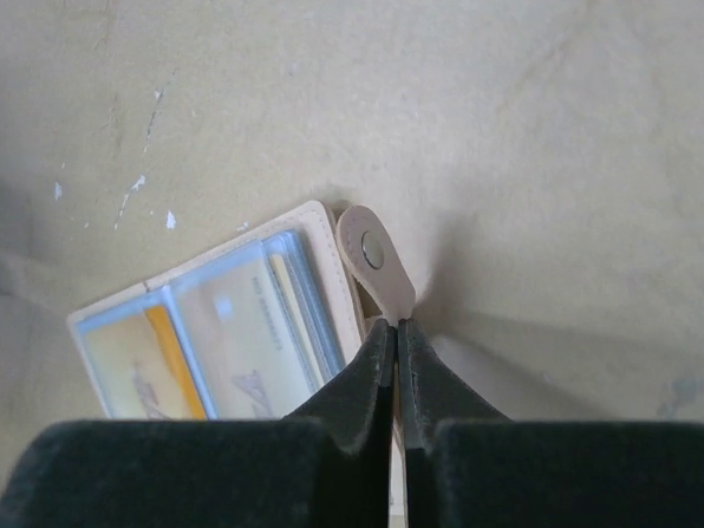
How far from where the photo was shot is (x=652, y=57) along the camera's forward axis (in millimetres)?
118

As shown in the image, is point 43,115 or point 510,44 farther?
point 43,115

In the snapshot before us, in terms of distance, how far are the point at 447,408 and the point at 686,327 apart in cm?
8.2

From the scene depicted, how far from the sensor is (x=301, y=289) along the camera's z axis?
17.8 centimetres

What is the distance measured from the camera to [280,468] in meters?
0.03

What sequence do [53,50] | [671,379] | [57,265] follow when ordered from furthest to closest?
1. [57,265]
2. [53,50]
3. [671,379]

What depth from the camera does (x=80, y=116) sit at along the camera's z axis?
0.746ft

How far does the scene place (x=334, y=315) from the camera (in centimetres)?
17.4

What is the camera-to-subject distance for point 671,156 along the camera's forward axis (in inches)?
4.68

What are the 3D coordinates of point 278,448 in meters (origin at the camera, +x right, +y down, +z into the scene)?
(-0.005, 0.012, 0.033)

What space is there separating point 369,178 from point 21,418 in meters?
0.26

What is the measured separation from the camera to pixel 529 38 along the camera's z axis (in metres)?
0.13

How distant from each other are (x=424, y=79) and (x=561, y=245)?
0.202 feet

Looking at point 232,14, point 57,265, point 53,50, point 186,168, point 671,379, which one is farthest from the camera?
point 57,265

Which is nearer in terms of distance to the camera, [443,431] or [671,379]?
[443,431]

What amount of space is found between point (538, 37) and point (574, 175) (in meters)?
0.04

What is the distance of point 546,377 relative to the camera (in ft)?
0.47

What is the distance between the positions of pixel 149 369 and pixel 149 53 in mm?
129

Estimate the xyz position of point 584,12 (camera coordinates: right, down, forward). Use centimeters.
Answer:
(5.8, -6.3, 12.4)

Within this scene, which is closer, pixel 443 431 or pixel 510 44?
pixel 443 431

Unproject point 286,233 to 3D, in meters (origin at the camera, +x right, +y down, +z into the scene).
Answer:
(-0.022, -0.010, 0.178)

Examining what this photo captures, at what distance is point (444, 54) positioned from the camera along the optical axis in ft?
0.47

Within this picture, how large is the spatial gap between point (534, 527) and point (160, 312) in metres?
0.21
